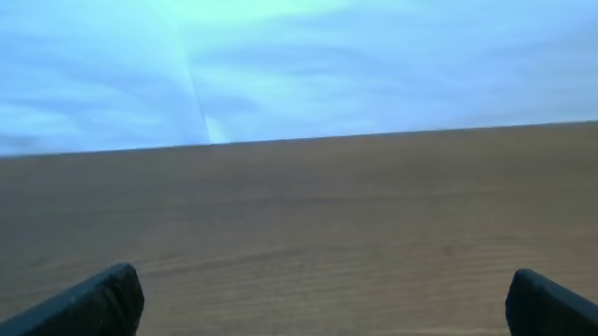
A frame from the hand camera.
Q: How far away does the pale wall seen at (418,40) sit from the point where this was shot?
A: Depth: 58.7 centimetres.
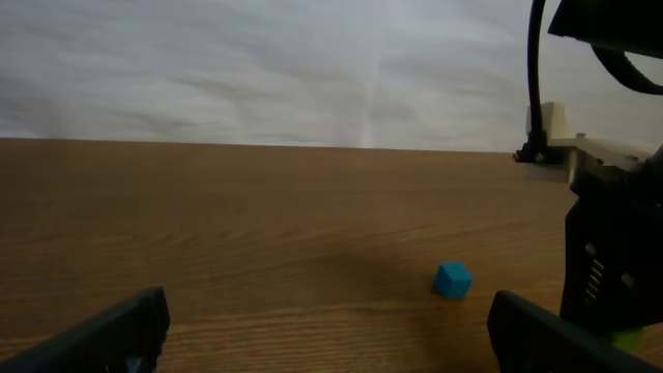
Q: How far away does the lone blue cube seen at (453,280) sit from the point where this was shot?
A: Depth: 34.1 centimetres.
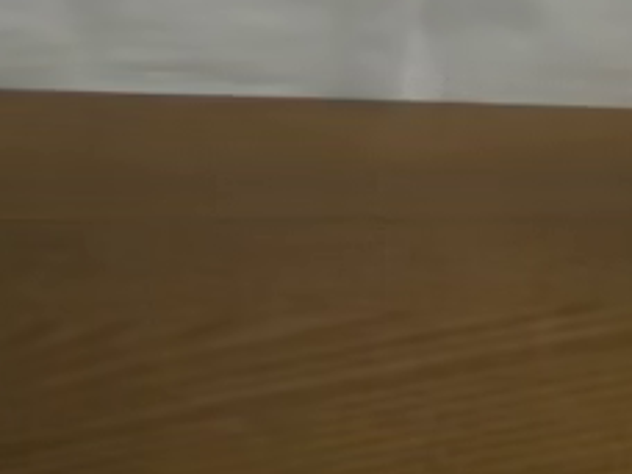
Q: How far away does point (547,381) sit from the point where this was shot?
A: Depth: 41.7 centimetres.
